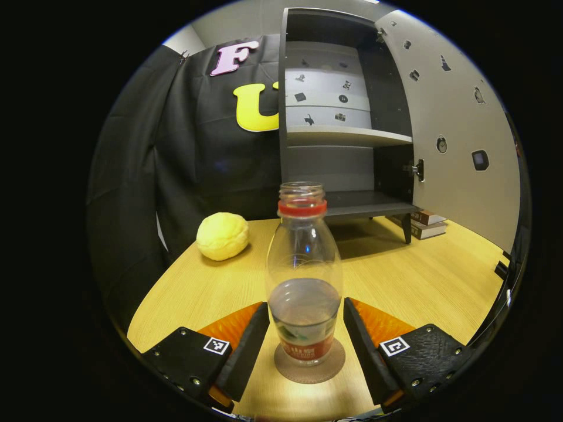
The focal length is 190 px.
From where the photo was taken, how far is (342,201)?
527 mm

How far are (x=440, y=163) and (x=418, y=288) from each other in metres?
0.33

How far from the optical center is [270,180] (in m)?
0.84

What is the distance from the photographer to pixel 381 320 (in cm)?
9.0

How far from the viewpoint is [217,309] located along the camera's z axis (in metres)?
0.29

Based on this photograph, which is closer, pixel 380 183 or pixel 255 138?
pixel 380 183

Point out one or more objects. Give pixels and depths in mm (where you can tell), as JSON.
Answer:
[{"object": "yellow foam ball", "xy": [222, 235], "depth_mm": 459}, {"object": "wooden table", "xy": [430, 281], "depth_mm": 280}, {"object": "books", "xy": [427, 230], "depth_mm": 461}, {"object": "clear bottle", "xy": [304, 264]}, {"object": "dark cabinet", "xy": [342, 135], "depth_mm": 394}, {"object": "round brown coaster", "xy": [310, 370]}]

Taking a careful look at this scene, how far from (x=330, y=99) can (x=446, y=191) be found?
56.8cm

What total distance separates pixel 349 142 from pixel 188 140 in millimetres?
766

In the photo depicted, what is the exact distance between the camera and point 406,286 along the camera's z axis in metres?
0.29

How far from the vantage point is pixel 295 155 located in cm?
65.6

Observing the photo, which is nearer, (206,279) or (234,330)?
(234,330)

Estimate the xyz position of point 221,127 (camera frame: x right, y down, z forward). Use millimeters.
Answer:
(-296, -447, 777)

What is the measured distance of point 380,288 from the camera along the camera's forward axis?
1.010ft

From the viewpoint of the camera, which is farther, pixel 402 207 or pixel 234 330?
pixel 402 207

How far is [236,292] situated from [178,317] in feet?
0.47

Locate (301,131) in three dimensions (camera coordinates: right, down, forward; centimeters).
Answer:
(3.8, -19.0, 35.8)

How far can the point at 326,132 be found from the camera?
0.37 metres
